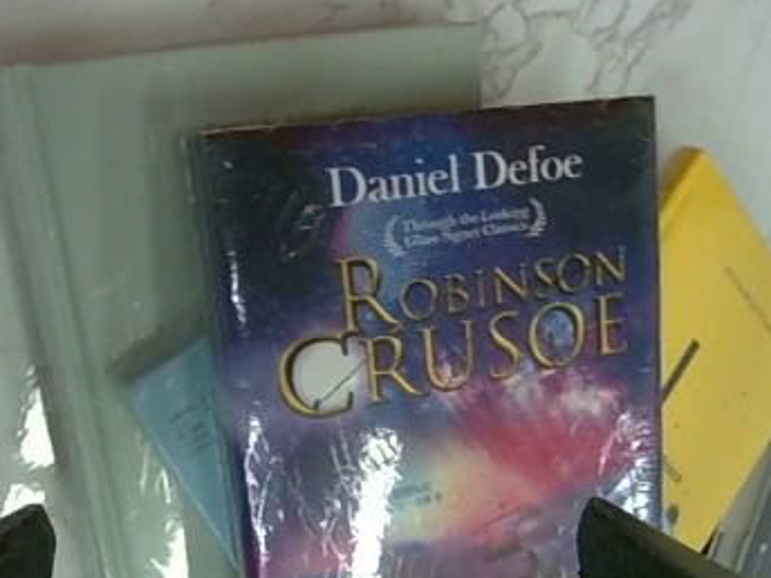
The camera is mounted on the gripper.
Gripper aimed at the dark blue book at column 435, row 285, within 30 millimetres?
No
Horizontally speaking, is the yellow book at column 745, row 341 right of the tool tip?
Yes
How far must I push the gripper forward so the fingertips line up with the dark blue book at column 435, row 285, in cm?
11.0 centimetres
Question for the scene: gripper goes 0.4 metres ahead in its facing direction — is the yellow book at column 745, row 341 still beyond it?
No
